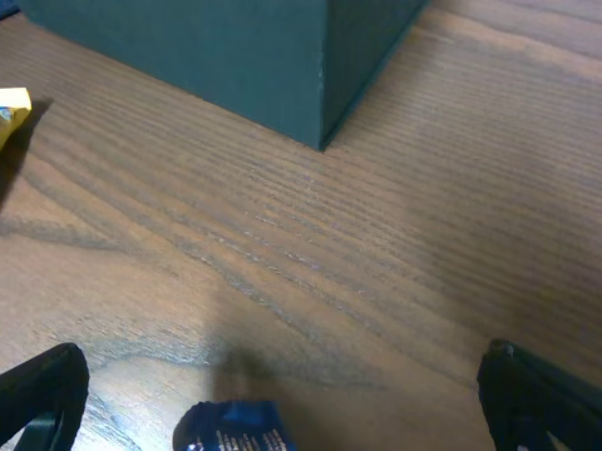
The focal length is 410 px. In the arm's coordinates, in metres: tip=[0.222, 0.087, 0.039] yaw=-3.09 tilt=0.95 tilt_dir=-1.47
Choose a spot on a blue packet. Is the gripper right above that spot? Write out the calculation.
Blue packet: pixel (235, 425)
Where the gripper would land: (289, 398)
Error right in the picture ≈ -0.016 m
Error up in the picture ≈ -0.010 m
Picture right, in the arm's axes = (cos(yaw), sin(yaw)) = (cos(-3.09), sin(-3.09)) = (-0.999, -0.052)
Picture up, in the arm's axes = (-sin(yaw), cos(yaw)) = (0.052, -0.999)
Move = error right × picture right + error up × picture up = -0.016 × (-0.999, -0.052) + (-0.010) × (0.052, -0.999) = (0.015, 0.011) m
Goal = tip + move = (0.222, 0.087) + (0.015, 0.011) = (0.237, 0.098) m
Distance to move = √(0.015² + 0.011²) = 0.019 m
Lined up (within 0.02 m)? 0.019 < 0.02, so yes
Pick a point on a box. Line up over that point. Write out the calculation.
Box: pixel (279, 58)
Where the gripper would land: (289, 398)
Error right in the picture ≈ -0.001 m
Error up in the picture ≈ 0.110 m
Picture right, in the arm's axes = (cos(yaw), sin(yaw)) = (cos(-3.09), sin(-3.09)) = (-0.999, -0.052)
Picture up, in the arm's axes = (-sin(yaw), cos(yaw)) = (0.052, -0.999)
Move = error right × picture right + error up × picture up = -0.001 × (-0.999, -0.052) + 0.110 × (0.052, -0.999) = (0.007, -0.110) m
Goal = tip + move = (0.222, 0.087) + (0.007, -0.110) = (0.229, -0.023) m
Distance to move = √(0.007² + (-0.110)²) = 0.110 m
Lined up to begin with (within 0.02 m)? 0.110 ≥ 0.02, so no
